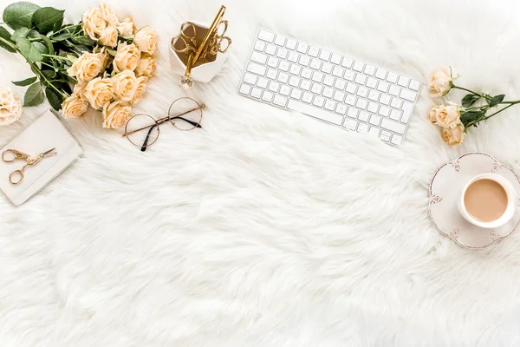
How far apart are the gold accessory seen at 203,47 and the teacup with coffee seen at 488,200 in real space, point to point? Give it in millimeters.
Approximately 504 millimeters.

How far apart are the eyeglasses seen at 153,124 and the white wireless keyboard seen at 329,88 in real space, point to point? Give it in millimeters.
Approximately 291 millimeters.

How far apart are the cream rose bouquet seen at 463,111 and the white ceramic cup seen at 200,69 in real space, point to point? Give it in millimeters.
Approximately 419 millimeters.

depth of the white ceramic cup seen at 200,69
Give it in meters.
Approximately 1.099 meters.

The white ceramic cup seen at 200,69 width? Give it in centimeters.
Approximately 9.1 centimeters.

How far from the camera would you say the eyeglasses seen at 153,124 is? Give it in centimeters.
Approximately 114.3 centimeters.

